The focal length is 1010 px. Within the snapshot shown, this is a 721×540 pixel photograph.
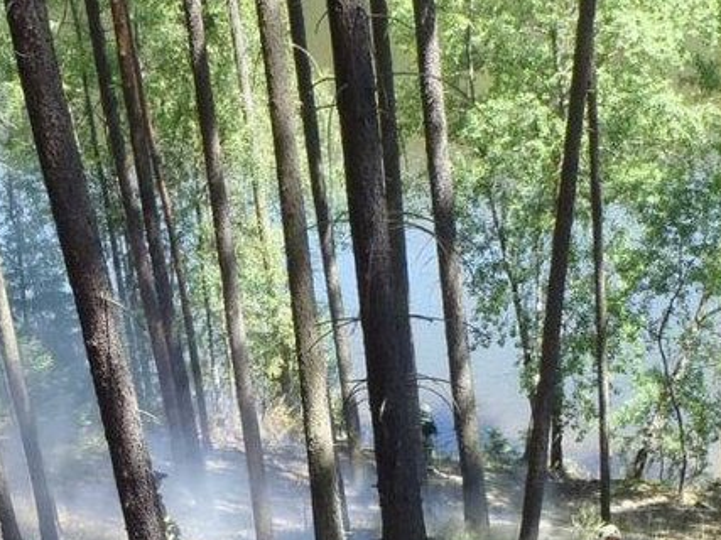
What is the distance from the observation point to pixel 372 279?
856cm

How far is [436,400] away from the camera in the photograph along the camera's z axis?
3309cm

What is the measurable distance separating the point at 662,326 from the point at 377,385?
17.0m

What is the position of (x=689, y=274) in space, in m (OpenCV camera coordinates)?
(7.53, 0.13, 23.30)

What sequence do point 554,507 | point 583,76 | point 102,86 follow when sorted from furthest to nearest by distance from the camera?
1. point 554,507
2. point 102,86
3. point 583,76

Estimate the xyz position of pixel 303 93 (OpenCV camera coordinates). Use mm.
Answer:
(-637, -1923, 11353)

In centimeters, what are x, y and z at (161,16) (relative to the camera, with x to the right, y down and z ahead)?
(-430, -543, 2231)

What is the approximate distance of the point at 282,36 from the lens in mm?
9487

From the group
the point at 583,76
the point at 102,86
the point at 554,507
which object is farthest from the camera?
the point at 554,507

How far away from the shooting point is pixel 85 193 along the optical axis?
7.19 m

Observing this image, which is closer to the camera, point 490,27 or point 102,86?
point 102,86

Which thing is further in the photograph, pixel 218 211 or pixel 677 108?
pixel 677 108

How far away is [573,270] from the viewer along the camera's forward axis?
24566mm

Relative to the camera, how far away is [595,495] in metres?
22.5

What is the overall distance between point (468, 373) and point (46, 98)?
32.5 ft

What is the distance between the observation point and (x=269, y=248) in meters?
23.7

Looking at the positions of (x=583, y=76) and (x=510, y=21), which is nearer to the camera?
(x=583, y=76)

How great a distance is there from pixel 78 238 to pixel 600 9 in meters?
16.1

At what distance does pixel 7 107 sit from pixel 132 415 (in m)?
21.7

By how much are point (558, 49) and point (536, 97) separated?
103 cm

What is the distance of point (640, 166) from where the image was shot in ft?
71.8

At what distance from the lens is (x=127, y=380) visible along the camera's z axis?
24.2ft

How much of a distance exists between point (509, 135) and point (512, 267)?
3.62 m
